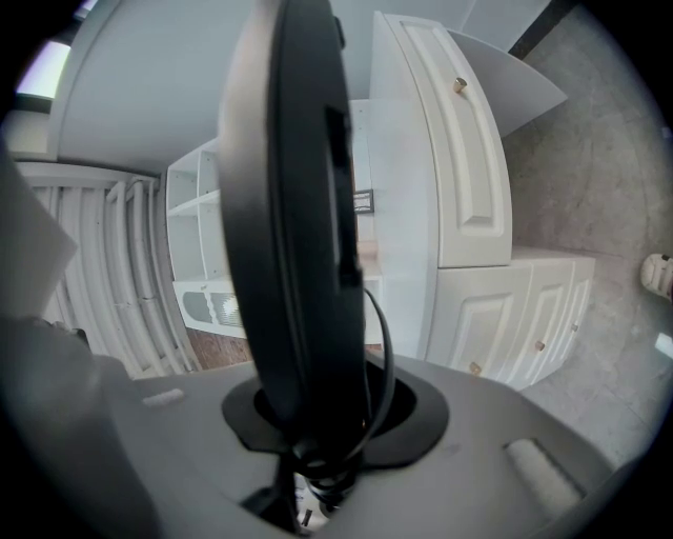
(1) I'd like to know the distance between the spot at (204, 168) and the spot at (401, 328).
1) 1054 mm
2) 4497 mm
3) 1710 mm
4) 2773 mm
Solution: 1)
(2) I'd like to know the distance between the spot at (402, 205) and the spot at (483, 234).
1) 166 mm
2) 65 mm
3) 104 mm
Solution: 1)
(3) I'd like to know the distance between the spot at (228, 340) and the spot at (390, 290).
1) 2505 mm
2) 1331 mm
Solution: 2)
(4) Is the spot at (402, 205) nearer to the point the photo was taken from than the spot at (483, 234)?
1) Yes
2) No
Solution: 2)
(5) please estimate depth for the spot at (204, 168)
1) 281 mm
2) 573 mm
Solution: 2)
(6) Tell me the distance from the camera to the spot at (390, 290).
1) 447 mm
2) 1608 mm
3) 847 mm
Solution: 1)
